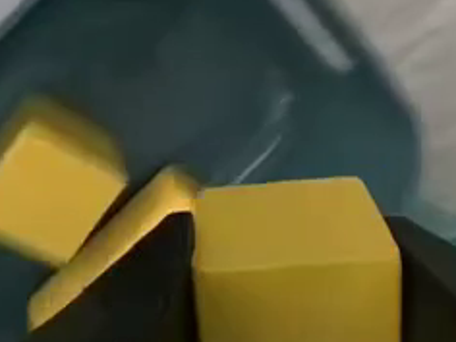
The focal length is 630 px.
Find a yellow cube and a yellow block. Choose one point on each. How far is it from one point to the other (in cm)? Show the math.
Yellow cube: at (53, 176), depth ~ 15.9 cm
Yellow block: at (296, 271), depth ~ 8.3 cm
Offset in the image plane ~ 5.2 cm
Depth offset = 15.9 - 8.3 = 7.6 cm
Straight-line distance = sqrt(offset in the image plane**2 + depth offset**2) = sqrt(5.2**2 + 7.6**2) = 9.2 cm
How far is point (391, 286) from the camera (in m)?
0.084
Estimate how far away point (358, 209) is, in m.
0.097
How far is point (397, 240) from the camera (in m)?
0.092
